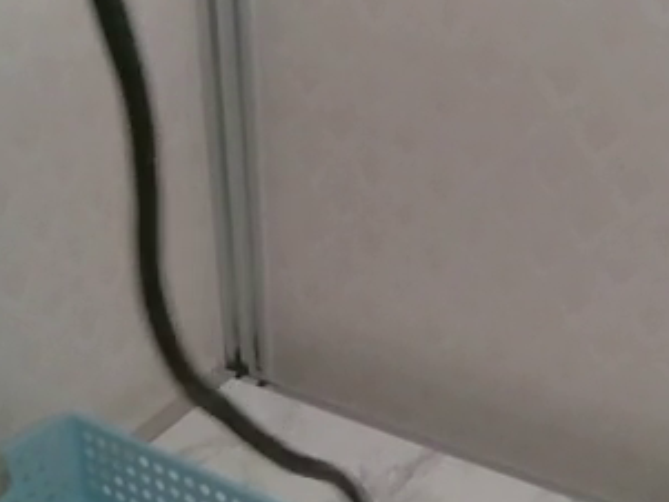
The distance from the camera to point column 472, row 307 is 79.0 centimeters.
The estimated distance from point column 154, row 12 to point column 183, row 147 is 12.5 centimeters.
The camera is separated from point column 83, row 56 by 68.0 centimeters.
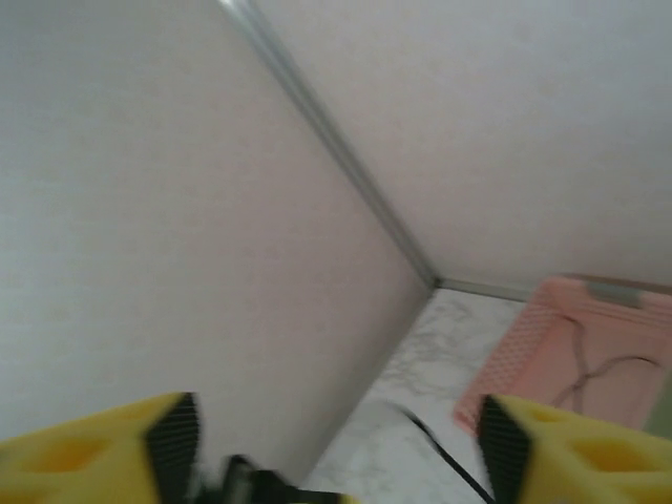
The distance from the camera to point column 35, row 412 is 58.9 centimeters.
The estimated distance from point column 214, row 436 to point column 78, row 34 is 67.9 centimeters.
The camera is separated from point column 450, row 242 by 86.4 centimeters.
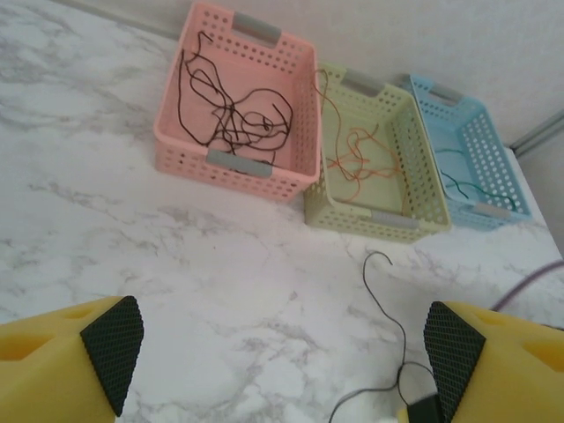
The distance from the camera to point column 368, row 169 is 61.2 centimeters.
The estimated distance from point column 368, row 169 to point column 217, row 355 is 40.2 centimeters.
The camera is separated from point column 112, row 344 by 8.0 centimeters.
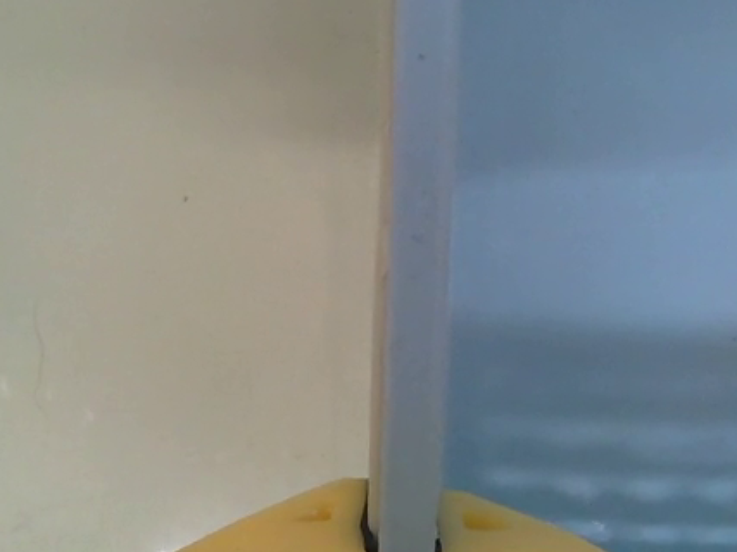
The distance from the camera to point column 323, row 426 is 15.8 centimeters.
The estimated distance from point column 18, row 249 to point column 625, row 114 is 14.0 centimeters.
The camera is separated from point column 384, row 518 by 7.4 centimeters.
